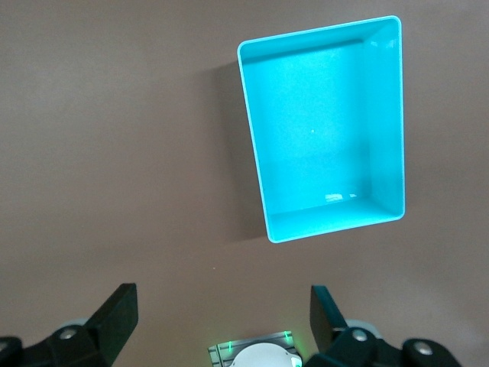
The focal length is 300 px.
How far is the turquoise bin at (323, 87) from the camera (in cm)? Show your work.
Real size ≈ 25.4 cm
Opposite edges: (253, 142), (402, 117)
Size in pixels = √((402 - 253)² + (142 - 117)²) = 151 px
Depth = focal length · real size / size in pixels = 300 · 25.4 / 151 = 50.5 cm
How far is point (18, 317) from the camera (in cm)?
61.7
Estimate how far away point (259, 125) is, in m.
0.547
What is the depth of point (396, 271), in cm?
64.3
